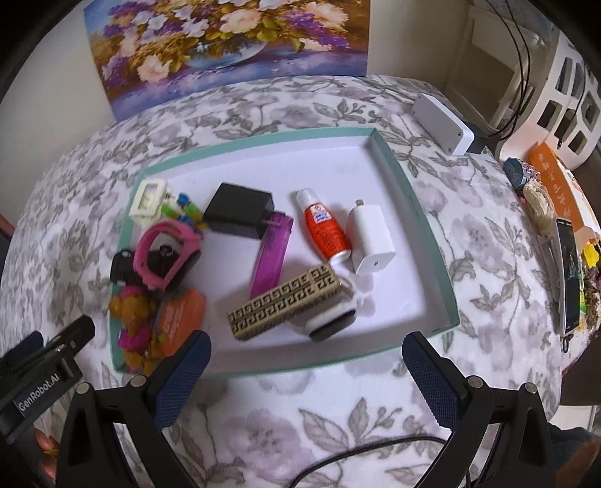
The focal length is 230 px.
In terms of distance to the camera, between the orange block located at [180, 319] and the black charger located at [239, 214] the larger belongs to the black charger.
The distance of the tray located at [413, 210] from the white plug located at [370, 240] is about 8 cm.
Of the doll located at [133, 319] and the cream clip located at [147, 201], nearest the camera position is the doll.
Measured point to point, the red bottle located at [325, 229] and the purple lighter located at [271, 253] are 5 cm apart.
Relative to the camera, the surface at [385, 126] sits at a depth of 28 cm.
